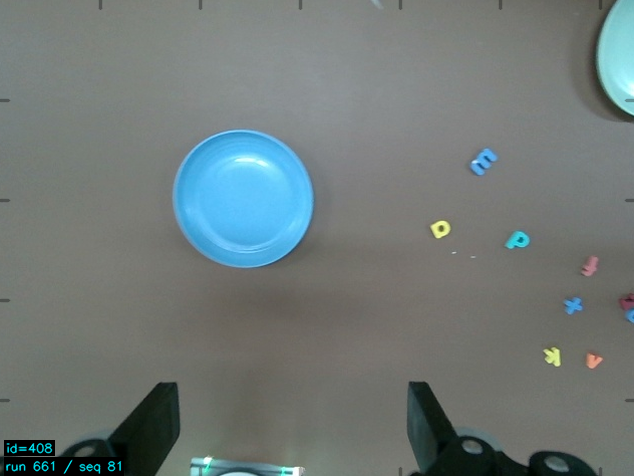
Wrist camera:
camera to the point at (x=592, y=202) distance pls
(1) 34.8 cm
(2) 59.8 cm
(2) 59.8 cm
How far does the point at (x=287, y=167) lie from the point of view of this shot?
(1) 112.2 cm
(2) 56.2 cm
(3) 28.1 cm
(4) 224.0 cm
(2) 56.2 cm
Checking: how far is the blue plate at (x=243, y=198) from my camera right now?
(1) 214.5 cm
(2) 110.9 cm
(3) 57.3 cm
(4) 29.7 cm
(3) 57.3 cm
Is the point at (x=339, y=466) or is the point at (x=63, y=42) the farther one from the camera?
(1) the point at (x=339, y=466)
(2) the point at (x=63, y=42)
(1) the point at (x=339, y=466)
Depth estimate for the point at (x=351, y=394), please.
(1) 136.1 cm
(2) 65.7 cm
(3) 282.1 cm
(2) 65.7 cm
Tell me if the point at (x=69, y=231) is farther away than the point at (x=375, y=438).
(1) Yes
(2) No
(2) No
